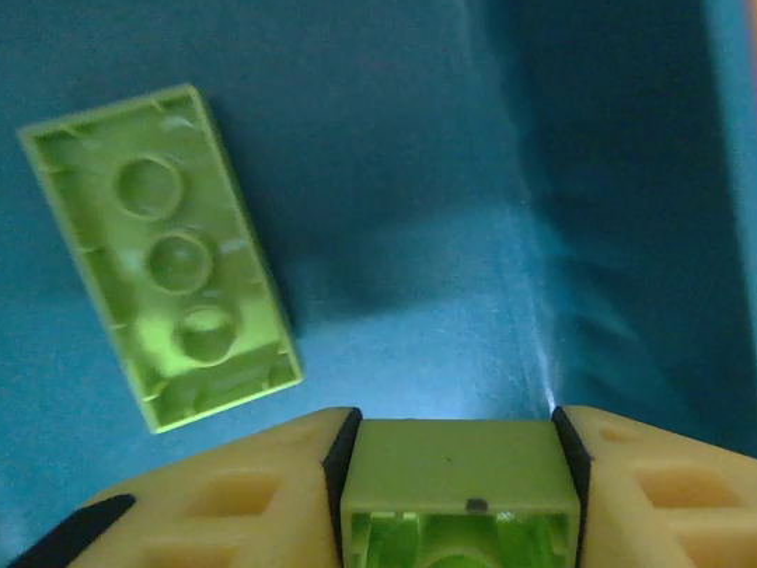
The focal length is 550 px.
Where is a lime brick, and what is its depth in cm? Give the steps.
Location: (460, 491)
Opposite edges: (342, 494), (576, 494)
Size in pixels = 576 − 342 = 234 px
Actual size ≈ 3.2 cm
Distance from the camera = focal length × actual size ÷ size in pixels = 550 × 3.2 ÷ 234 = 7.5 cm
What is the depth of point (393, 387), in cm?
13.4
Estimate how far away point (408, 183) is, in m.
0.127
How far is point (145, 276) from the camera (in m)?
0.107
